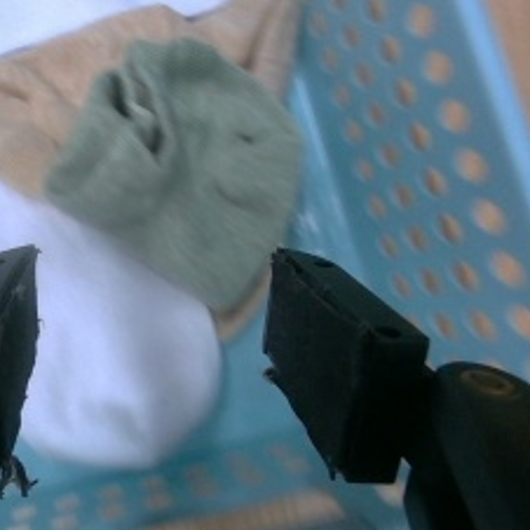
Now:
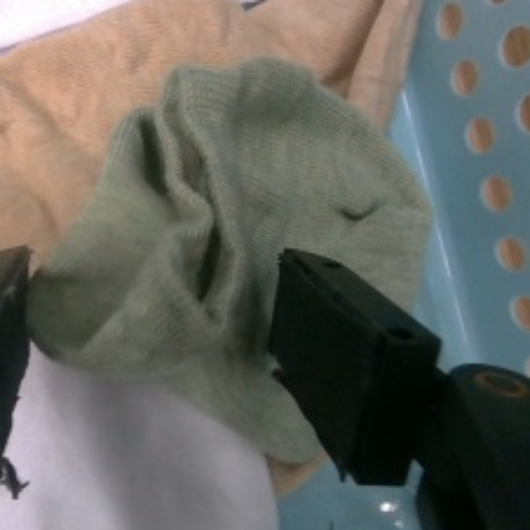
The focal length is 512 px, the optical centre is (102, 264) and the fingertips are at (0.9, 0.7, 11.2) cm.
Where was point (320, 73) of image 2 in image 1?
[237, 59]
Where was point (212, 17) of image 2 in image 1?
[164, 23]
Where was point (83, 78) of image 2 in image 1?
[80, 65]
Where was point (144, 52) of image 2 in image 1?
[120, 46]
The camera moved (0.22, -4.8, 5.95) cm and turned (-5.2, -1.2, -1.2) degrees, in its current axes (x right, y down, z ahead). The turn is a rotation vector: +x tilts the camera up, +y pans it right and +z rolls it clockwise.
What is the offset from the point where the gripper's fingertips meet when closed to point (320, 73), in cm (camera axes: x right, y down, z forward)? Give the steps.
Same point in image 1: (237, 59)
Lens distortion: small
Corrected for the turn = (237, 59) rotated by (5.2, 1.2, 1.2) degrees = (259, 5)
Shift in y = 5 - 73 = -68 px
Pixels from centre = 5 - 264 = -259 px
Depth = (focal length × move down - pixels from centre × move ahead) / shift = (512 × (-4.8) - (-259) × 5.95) / (-68) = (-2457.6 - (-1541.05)) / (-68) = -916.55 / (-68) = 13.5 cm
Right of the camera = (x - centre x) × depth / focal length = (320 - 102) × 13.5 / 512 = 5.7 cm
Down from the camera = (y - centre y) × depth / focal length = (73 - 264) × 13.5 / 512 = -5.0 cm
From the fingertips = (right, down, depth) - fingertips = (5.7, -5.0, 13.5) - (0.9, 0.7, 11.2) = (4.8, -5.7, 2.3) cm
Between the fingers? no
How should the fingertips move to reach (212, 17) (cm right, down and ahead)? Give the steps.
Same point in image 1: (164, 23)
Lens distortion: small
Corrected for the turn = (164, 23) rotated by (5.2, 1.2, 1.2) degrees = (184, -36)
Shift in y = -36 - 17 = -53 px
Pixels from centre = -36 - 264 = -300 px
Depth = (focal length × move down - pixels from centre × move ahead) / shift = (512 × (-4.8) - (-300) × 5.95) / (-53) = (-2457.6 - (-1785)) / (-53) = -672.6 / (-53) = 12.7 cm
Right of the camera = (x - centre x) × depth / focal length = (212 - 102) × 12.7 / 512 = 2.7 cm
Down from the camera = (y - centre y) × depth / focal length = (17 - 264) × 12.7 / 512 = -6.1 cm
From the fingertips = (right, down, depth) - fingertips = (2.7, -6.1, 12.7) - (0.9, 0.7, 11.2) = (1.8, -6.8, 1.5) cm
Between the fingers? no
